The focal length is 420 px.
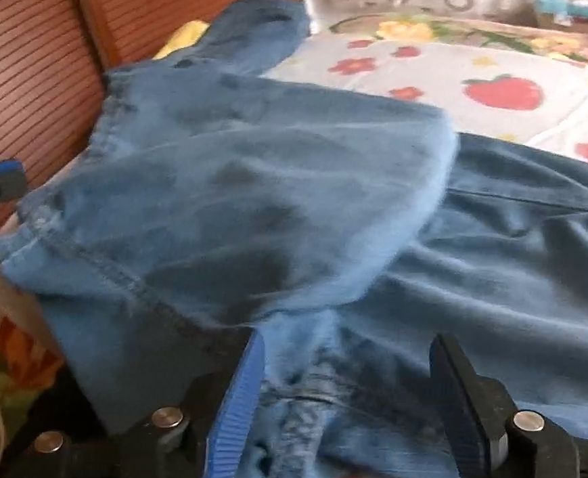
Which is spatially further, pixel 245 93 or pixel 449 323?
pixel 245 93

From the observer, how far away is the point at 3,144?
2.355 feet

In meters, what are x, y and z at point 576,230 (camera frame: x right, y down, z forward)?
(0.147, -0.004, 0.181)

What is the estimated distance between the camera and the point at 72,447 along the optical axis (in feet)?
0.238

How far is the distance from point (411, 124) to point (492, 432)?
20.5cm

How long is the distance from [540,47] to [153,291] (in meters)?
1.295

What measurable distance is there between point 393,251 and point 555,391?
0.309 feet

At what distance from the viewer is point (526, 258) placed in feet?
0.623

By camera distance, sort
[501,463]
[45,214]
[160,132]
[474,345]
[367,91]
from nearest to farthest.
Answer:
[501,463]
[474,345]
[45,214]
[160,132]
[367,91]

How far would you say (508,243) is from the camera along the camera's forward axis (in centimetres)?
19.8

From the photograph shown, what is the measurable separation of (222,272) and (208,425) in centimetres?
11.4

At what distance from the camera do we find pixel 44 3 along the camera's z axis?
686 millimetres

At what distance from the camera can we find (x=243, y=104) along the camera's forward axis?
29.0 centimetres

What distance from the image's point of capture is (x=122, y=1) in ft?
2.681

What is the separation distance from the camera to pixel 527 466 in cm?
6.1

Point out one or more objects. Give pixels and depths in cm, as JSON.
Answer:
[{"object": "flowered bed", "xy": [560, 99], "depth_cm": 30.4}]

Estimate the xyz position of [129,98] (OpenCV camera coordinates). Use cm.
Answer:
(-13.9, -11.4, 31.2)

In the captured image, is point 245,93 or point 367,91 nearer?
point 245,93
